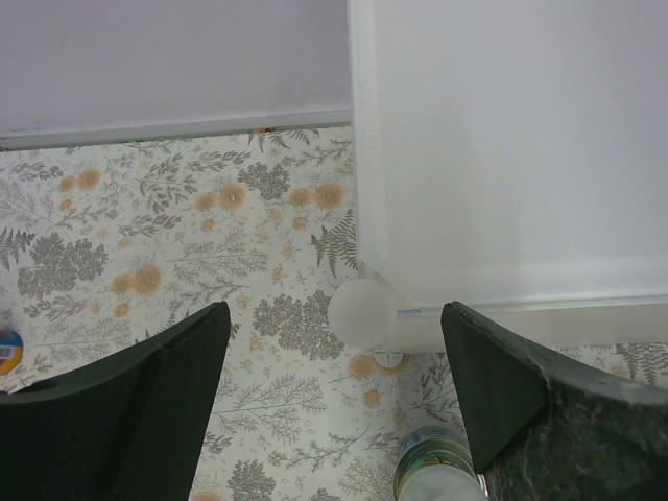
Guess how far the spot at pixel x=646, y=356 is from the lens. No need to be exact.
Approximately 458 mm.
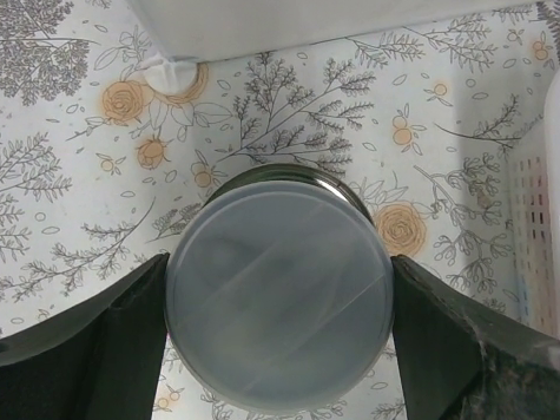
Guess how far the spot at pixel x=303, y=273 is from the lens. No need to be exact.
Approximately 139 mm.
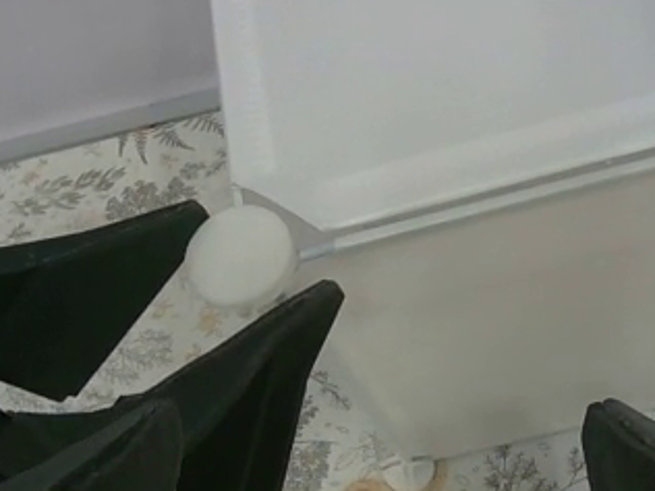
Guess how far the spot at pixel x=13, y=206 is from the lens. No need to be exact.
Approximately 728 mm.
